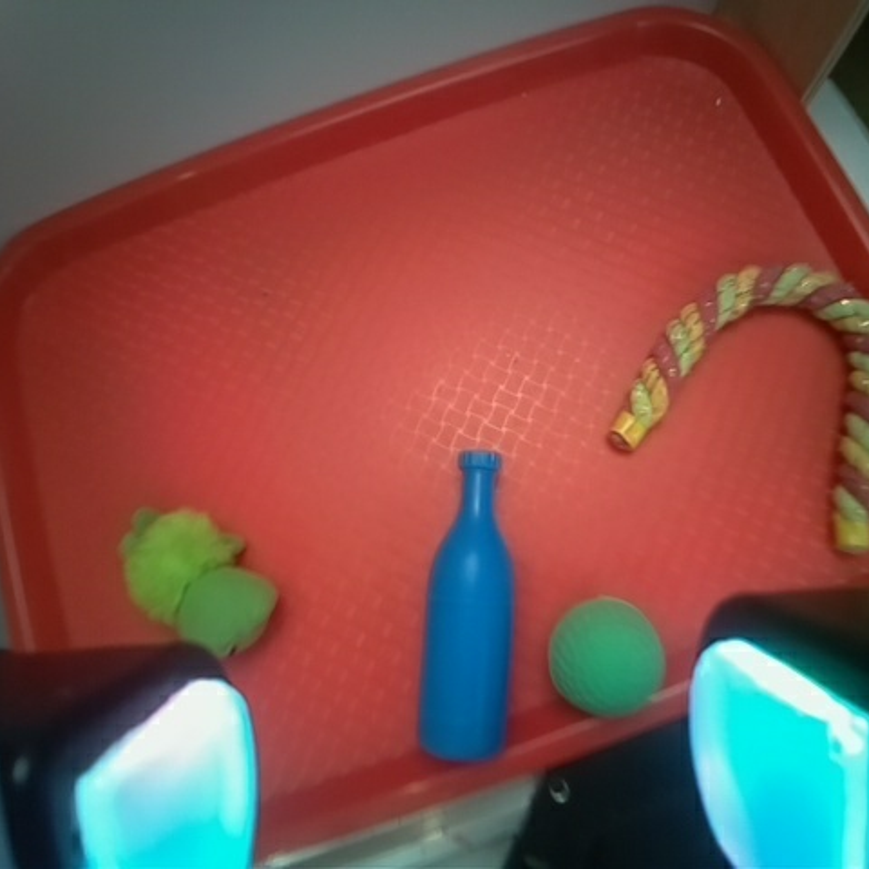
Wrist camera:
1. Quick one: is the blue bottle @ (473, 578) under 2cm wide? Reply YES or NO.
NO
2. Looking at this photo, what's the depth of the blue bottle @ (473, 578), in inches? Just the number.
8.6
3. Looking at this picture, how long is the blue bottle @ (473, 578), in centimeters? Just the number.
11.0
